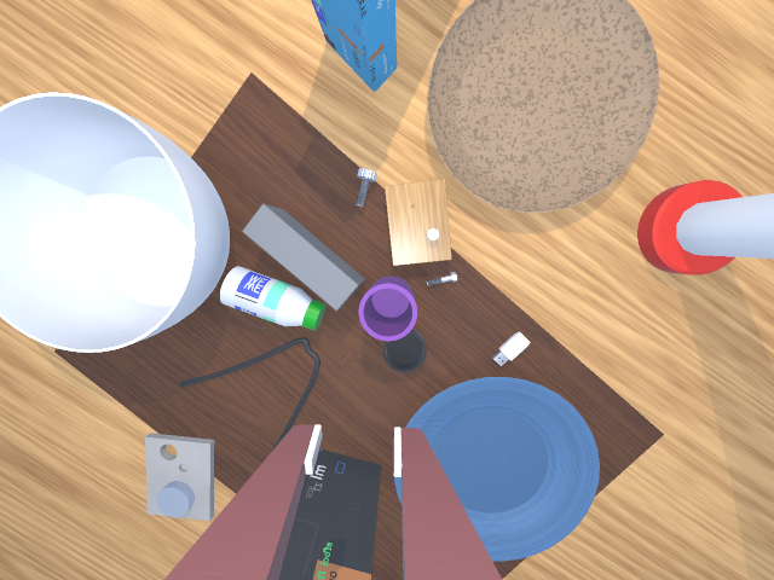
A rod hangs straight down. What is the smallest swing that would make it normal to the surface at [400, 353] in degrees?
0
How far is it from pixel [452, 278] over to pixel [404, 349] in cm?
9
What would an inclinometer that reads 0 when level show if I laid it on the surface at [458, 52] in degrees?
35
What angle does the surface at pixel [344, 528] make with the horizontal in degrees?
90
